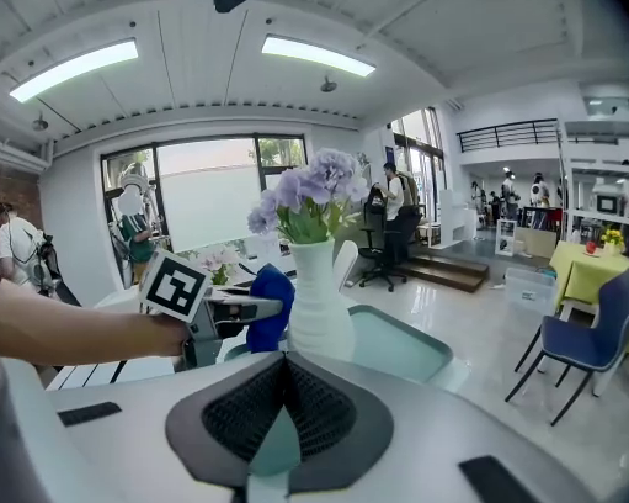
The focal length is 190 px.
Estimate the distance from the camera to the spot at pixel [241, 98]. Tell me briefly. Roughly 222 centimeters.
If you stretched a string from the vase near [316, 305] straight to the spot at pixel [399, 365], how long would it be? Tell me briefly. roughly 18 centimeters
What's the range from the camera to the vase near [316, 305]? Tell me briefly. Depth: 24 centimeters.
